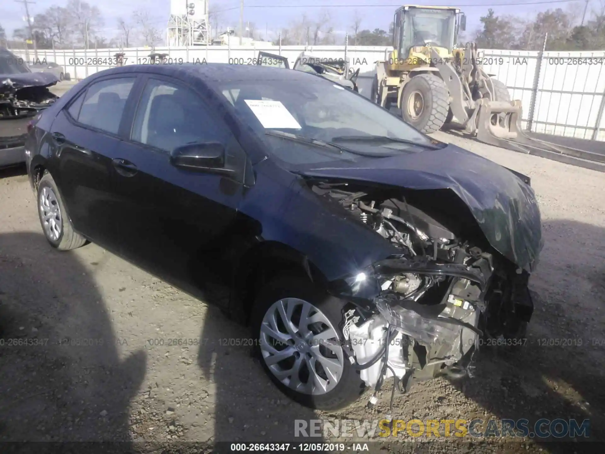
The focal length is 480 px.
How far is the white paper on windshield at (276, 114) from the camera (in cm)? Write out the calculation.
Edges: (244, 100), (301, 128)
True size ≈ 40.2 cm
Apparent size = sqrt((301 - 244)^2 + (128 - 100)^2) = 64 px
Distance from the camera = focal length * true size / apparent size = 480 * 40.2 / 64 = 301.5 cm
